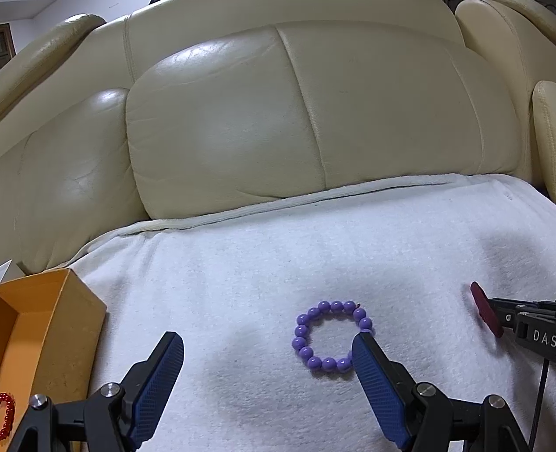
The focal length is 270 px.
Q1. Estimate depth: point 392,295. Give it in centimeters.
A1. 18.7 centimeters.

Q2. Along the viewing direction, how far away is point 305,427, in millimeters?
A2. 122 millimeters.

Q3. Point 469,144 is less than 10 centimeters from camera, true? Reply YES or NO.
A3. NO.

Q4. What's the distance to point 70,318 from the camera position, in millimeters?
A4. 161 millimeters.

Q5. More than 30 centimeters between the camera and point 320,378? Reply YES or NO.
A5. NO.

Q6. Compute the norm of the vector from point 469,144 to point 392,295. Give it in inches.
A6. 11.7 inches.

